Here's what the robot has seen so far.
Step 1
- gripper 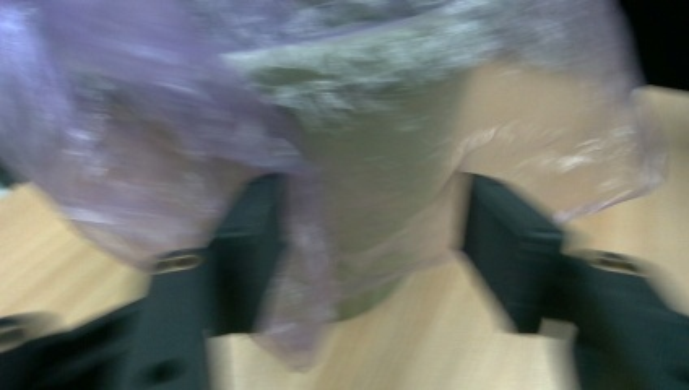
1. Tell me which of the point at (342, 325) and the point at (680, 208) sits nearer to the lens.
The point at (342, 325).
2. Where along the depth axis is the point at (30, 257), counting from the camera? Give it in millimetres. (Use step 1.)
300mm.
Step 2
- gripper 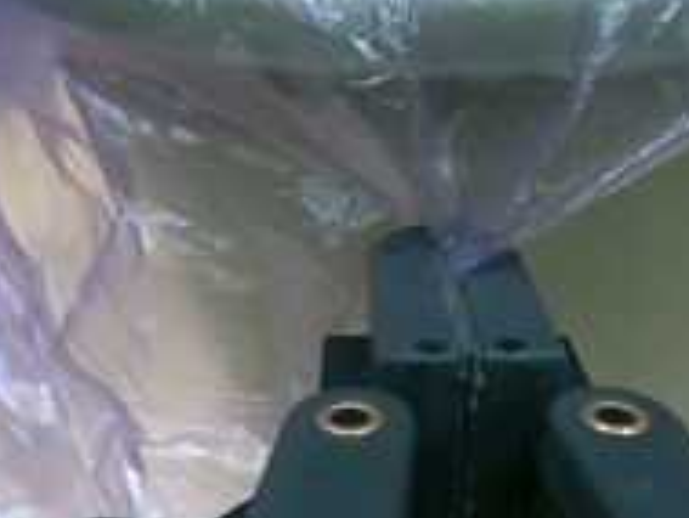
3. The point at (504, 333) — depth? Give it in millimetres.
87mm.
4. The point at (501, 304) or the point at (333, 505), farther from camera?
The point at (501, 304).
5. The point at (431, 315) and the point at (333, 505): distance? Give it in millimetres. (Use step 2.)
33mm.
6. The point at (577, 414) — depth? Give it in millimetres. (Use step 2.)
76mm.
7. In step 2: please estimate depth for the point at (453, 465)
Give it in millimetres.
86mm.
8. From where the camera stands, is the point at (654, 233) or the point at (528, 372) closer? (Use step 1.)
The point at (528, 372).
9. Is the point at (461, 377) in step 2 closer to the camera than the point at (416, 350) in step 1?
Yes.
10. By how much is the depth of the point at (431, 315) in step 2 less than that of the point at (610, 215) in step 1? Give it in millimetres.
199mm.
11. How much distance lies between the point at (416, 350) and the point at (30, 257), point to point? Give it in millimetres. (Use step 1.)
328mm.
